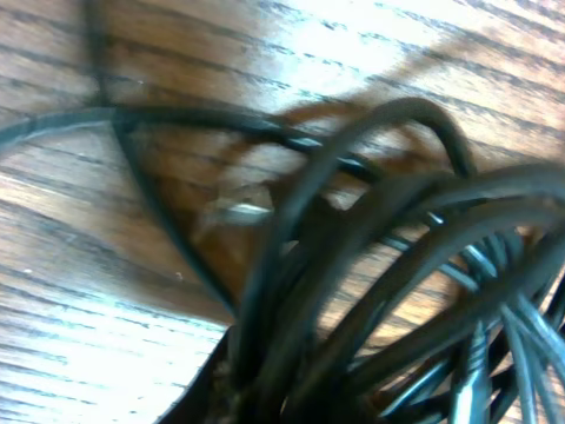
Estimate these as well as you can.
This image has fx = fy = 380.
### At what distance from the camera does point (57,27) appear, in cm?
7.7 centimeters or so.

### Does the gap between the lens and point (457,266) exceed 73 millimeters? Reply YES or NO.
YES

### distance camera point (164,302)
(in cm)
Roughly 9.8 centimeters from the viewpoint.

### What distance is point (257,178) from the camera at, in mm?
Maybe 93 millimeters.

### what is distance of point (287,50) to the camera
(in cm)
Point (287,50) sits about 8.6 centimeters away.

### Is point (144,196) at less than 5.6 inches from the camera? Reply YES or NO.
YES

